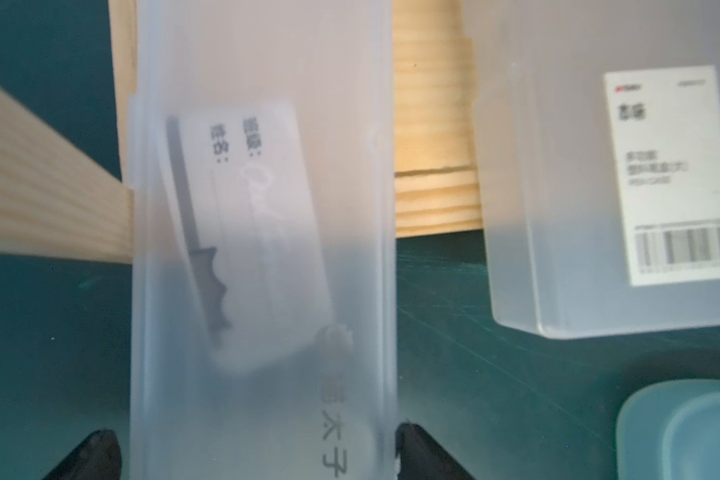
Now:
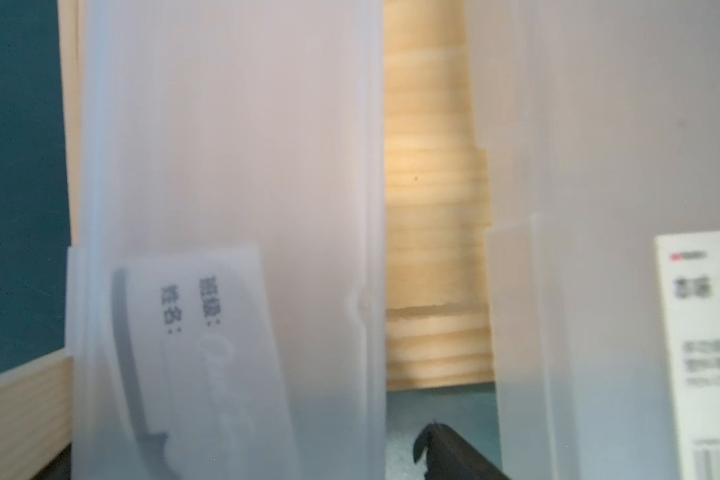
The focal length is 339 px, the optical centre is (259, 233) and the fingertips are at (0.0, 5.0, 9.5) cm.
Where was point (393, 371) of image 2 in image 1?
[400, 219]
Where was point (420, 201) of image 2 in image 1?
[418, 84]
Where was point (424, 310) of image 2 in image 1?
[424, 171]
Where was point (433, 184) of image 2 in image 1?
[429, 70]
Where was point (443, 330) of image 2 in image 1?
[441, 185]
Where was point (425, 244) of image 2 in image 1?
[423, 118]
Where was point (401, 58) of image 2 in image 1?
out of view
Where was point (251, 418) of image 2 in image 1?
[286, 234]
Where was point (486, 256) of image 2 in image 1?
[473, 124]
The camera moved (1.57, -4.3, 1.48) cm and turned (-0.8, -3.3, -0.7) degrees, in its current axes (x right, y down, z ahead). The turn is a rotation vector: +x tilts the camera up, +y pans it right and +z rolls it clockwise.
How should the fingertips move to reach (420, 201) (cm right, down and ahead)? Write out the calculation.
Match in image 1: (418, 84)
Lens distortion: small
Without the rotation = (418, 84) rotated by (0.8, 3.3, 0.7) degrees = (446, 76)
Disparity in y = 76 - 201 = -125 px
Pixels from centre = 76 - 233 = -157 px
Depth = (focal length · move down - pixels from centre · move ahead) / disparity = (339 · (-4.3) - (-157) · 1.48) / (-125) = (-1457.7 - (-232.36)) / (-125) = -1225.34 / (-125) = 9.8 cm
Right of the camera = (x - centre x) · depth / focal length = (420 - 259) · 9.8 / 339 = 4.7 cm
Down from the camera = (y - centre y) · depth / focal length = (201 - 233) · 9.8 / 339 = -0.9 cm
Offset = (right, down, depth) - fingertips = (4.7, -0.9, 9.8) - (0.0, 5.0, 9.5) = (4.7, -5.9, 0.3) cm
Would the fingertips close on that exact spot? no
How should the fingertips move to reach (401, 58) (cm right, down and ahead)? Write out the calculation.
Match in image 1: out of view, so can't triangulate
Depth by eye ≈ 11.0 cm
Right of the camera ≈ 4.6 cm
Down from the camera ≈ -5.4 cm
Offset = (right, down, depth) - fingertips = (4.6, -5.4, 11.0) - (0.0, 5.0, 9.5) = (4.6, -10.4, 1.5) cm
Would the fingertips close on that exact spot? no
